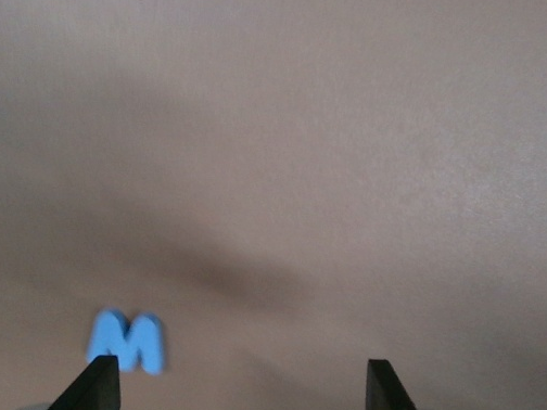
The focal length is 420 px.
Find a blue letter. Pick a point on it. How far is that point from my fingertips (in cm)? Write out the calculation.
Where the fingertips would meet: pixel (244, 379), depth ≈ 16.4 cm
Blue letter: pixel (135, 341), depth ≈ 22.1 cm
Forward = object depth - fingertip depth = 22.1 - 16.4 = 5.7 cm
Right of the fingertips ≈ -6.1 cm
Down from the fingertips ≈ 0.1 cm
Straight-line distance = sqrt(forward^2 + right^2 + down^2) = sqrt(5.7^2 + (-6.1)^2 + 0.1^2) = 8.3 cm
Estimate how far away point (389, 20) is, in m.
0.199
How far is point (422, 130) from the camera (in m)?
0.210
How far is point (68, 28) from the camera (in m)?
0.197
